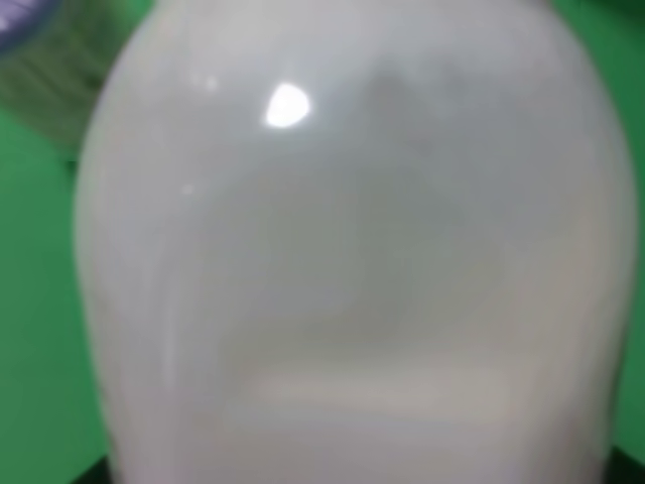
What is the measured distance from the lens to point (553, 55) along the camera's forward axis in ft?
0.922

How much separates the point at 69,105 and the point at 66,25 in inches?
1.56

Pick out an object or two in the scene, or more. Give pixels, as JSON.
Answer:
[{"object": "bottle", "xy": [354, 253]}]

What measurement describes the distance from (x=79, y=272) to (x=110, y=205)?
33 mm

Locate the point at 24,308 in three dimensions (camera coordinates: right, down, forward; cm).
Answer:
(-13.0, 2.7, 27.0)

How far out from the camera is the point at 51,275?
273 mm

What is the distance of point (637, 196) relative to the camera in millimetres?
264

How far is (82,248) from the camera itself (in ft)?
0.890

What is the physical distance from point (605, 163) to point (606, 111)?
0.025 meters

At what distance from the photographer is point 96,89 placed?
24.7cm

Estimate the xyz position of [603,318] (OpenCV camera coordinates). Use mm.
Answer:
(117, 29, 254)

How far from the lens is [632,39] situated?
27.7cm

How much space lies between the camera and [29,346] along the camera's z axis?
0.873ft

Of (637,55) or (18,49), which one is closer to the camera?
(18,49)

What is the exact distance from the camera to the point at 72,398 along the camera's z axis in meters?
0.259

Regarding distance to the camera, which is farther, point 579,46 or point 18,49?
point 579,46

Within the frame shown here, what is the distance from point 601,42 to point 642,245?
0.307 ft
